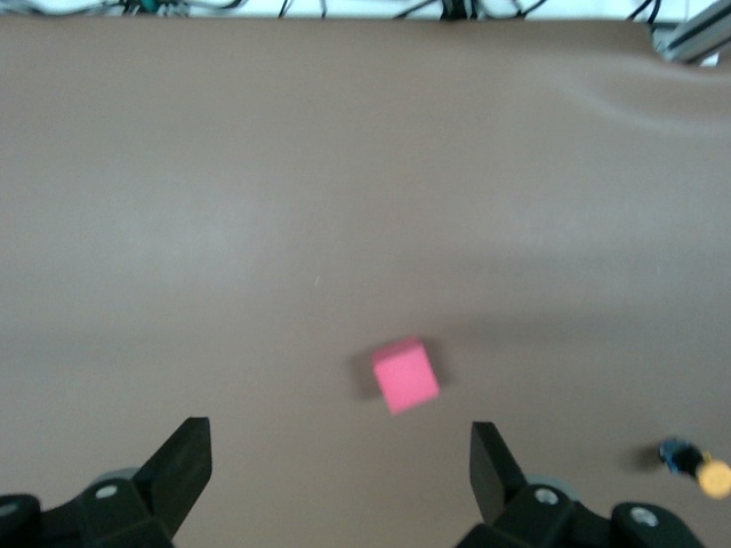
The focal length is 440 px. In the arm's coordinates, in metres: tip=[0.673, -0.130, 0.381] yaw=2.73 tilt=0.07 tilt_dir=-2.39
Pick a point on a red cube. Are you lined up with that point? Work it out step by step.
Red cube: pixel (404, 375)
Where the gripper would land: (352, 322)
Error right in the image ≈ 0.059 m
Error up in the image ≈ -0.054 m
Image right, in the arm's axes = (cos(yaw), sin(yaw)) = (cos(2.73), sin(2.73)) = (-0.916, 0.400)
Image up, in the arm's axes = (-sin(yaw), cos(yaw)) = (-0.400, -0.916)
Move = error right * image right + error up * image up = 0.059 * (-0.916, 0.400) + (-0.054) * (-0.400, -0.916) = (-0.032, 0.073) m
Goal = tip + move = (0.673, -0.130) + (-0.032, 0.073) = (0.641, -0.057) m
Distance to move = sqrt((-0.032)^2 + 0.073^2) = 0.080 m
Lined up (within 0.02 m)? 0.080 >= 0.02, so no
